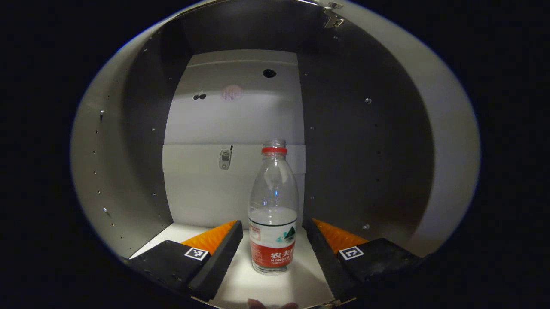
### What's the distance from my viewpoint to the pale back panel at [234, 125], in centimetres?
31.3 cm

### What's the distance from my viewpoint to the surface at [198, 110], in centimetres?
29.4 cm

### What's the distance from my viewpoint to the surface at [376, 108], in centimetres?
10.4 cm

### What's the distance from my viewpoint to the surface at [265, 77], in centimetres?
33.2 cm

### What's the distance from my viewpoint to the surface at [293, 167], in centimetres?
33.0 cm

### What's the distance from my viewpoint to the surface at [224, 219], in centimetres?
30.1 cm

